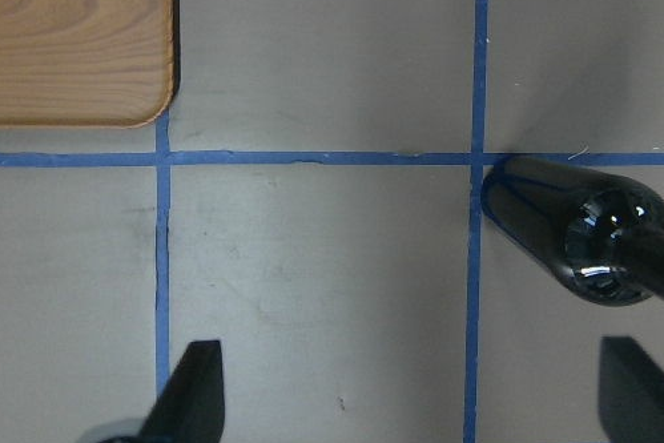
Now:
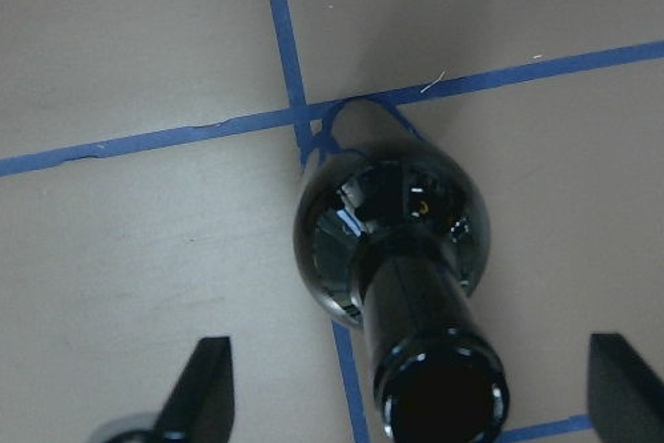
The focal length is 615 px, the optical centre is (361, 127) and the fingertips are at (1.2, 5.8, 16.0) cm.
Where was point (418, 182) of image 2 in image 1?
[637, 202]
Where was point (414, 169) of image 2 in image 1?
[632, 193]
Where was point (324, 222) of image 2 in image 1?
[573, 226]
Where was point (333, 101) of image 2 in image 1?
[502, 153]
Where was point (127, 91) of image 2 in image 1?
[355, 118]
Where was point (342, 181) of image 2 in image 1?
[583, 201]
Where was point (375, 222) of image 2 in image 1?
[617, 225]
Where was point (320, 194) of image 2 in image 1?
[568, 209]
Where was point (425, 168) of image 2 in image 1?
[640, 192]
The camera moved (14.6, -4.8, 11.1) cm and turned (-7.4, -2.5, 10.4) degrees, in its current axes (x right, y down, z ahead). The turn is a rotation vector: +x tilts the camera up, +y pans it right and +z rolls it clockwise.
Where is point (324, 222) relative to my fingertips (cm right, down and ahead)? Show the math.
Same point in image 1: (573, 226)
Lens distortion: small
Without the rotation = (573, 226) rotated by (7.4, 2.5, -10.4) degrees = (609, 105)
Parallax in x = 609 - 324 = 285 px
Pixels from centre = 609 - 361 = 248 px
Depth = (focal length × move right - pixels from centre × move ahead) / parallax = (615 × 14.6 - 248 × 11.1) / 285 = (8979 - 2752.8) / 285 = 6226.2 / 285 = 21.8 cm
Right of the camera = (x - centre x) × depth / focal length = (324 - 361) × 21.8 / 615 = -1.3 cm
Down from the camera = (y - centre y) × depth / focal length = (222 - 127) × 21.8 / 615 = 3.4 cm
From the fingertips = (right, down, depth) - fingertips = (-1.3, 3.4, 21.8) - (1.2, 5.8, 16.0) = (-2.5, -2.4, 5.8) cm
Between the fingers? no
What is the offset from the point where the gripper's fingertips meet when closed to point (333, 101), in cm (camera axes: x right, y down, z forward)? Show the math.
Same point in image 1: (502, 153)
Lens distortion: small
Without the rotation = (502, 153) rotated by (7.4, 2.5, -10.4) degrees = (526, 45)
Parallax in x = 526 - 333 = 193 px
Pixels from centre = 526 - 361 = 165 px
Depth = (focal length × move right - pixels from centre × move ahead) / parallax = (615 × 14.6 - 165 × 11.1) / 193 = (8979 - 1831.5) / 193 = 7147.5 / 193 = 37.0 cm
Right of the camera = (x - centre x) × depth / focal length = (333 - 361) × 37.0 / 615 = -1.7 cm
Down from the camera = (y - centre y) × depth / focal length = (101 - 127) × 37.0 / 615 = -1.6 cm
From the fingertips = (right, down, depth) - fingertips = (-1.7, -1.6, 37.0) - (1.2, 5.8, 16.0) = (-2.9, -7.4, 21.0) cm
Between the fingers? no
